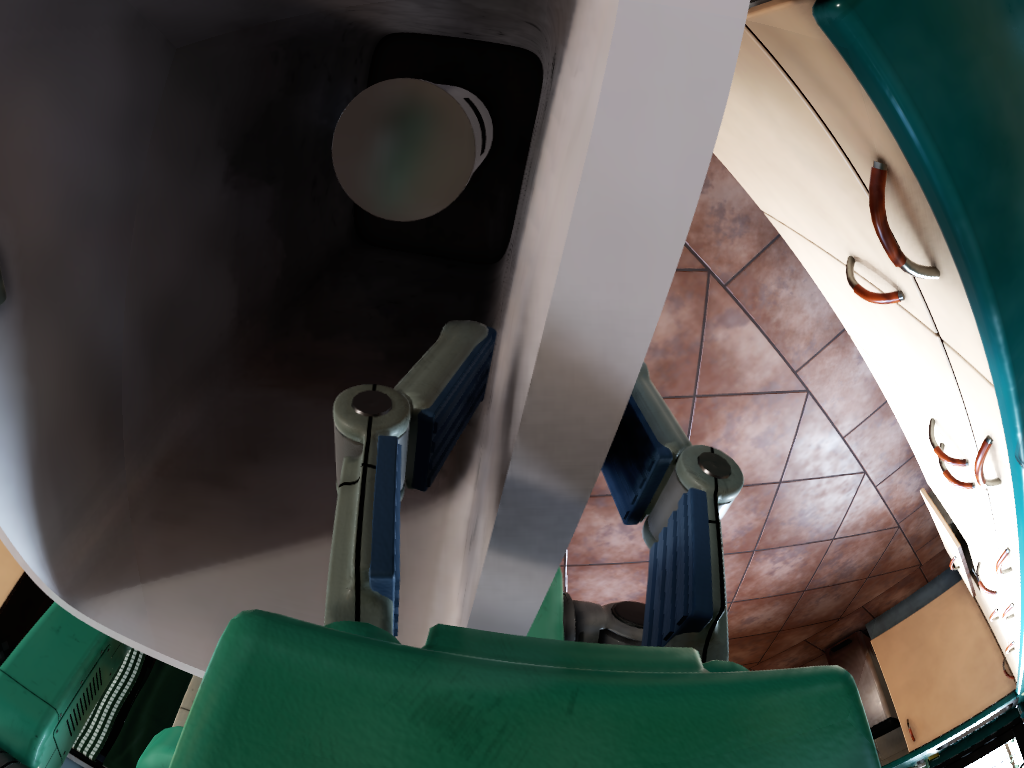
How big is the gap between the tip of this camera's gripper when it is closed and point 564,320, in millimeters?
53

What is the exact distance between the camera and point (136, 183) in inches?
8.35

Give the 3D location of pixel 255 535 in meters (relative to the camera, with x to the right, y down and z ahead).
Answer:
(-0.151, 0.089, 0.257)

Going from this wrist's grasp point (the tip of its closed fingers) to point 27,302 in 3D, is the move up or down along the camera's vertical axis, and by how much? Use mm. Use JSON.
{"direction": "up", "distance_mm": 41}

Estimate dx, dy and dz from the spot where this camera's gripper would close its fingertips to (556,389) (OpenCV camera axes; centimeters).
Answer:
(0.0, -0.2, -4.5)

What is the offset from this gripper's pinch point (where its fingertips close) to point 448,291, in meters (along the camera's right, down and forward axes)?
(-0.082, -0.111, 0.446)

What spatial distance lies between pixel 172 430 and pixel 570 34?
1.100 ft

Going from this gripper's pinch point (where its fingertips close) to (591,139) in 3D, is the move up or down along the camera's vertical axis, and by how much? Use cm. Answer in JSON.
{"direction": "up", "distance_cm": 3.5}

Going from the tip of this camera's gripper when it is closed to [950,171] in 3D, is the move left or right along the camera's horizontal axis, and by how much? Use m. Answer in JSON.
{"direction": "right", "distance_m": 0.254}

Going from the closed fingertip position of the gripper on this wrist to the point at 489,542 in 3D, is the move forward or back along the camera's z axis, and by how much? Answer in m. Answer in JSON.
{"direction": "back", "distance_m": 0.023}

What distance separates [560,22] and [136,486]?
13.95 inches

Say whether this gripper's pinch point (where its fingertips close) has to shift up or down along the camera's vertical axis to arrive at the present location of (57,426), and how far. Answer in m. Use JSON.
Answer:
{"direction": "down", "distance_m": 0.020}

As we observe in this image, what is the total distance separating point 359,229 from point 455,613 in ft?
1.870

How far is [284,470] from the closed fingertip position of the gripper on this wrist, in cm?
24.4

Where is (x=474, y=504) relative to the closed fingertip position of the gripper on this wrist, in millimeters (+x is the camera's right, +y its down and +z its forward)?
(-24, 53, 95)

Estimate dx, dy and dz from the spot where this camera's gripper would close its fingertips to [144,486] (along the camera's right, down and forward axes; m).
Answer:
(-0.242, 0.063, 0.126)

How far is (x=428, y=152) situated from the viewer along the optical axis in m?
0.388

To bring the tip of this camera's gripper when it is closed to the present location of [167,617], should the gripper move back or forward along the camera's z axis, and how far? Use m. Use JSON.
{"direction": "forward", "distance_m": 0.070}

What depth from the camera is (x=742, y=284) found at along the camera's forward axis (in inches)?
45.31

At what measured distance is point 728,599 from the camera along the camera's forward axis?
1897mm
